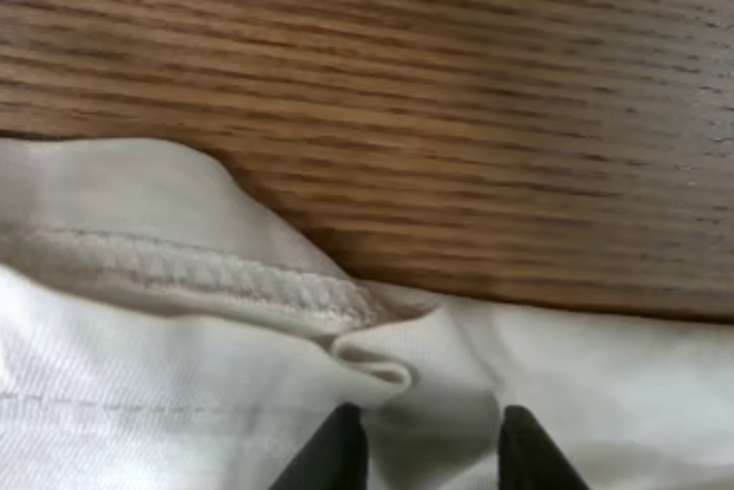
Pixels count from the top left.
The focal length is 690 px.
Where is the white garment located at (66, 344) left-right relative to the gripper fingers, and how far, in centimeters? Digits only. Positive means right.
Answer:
-4.8
